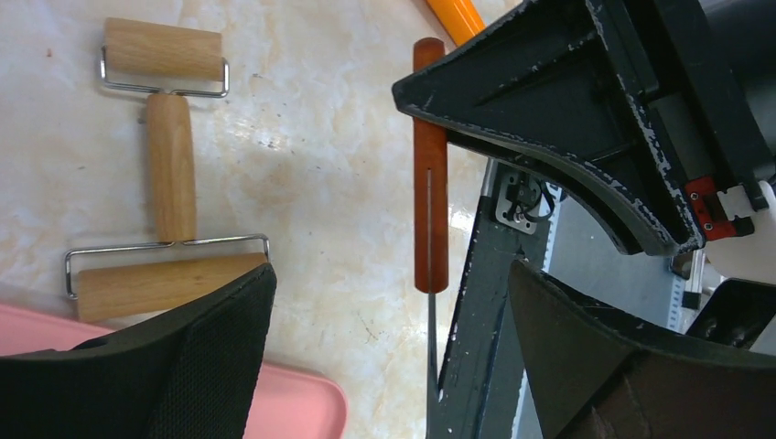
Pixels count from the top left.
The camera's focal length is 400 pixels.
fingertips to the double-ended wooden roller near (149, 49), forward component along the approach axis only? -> 14.2 centimetres or so.
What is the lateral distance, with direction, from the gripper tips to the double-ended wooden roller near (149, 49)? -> Best guess: 14.4 centimetres to the left.
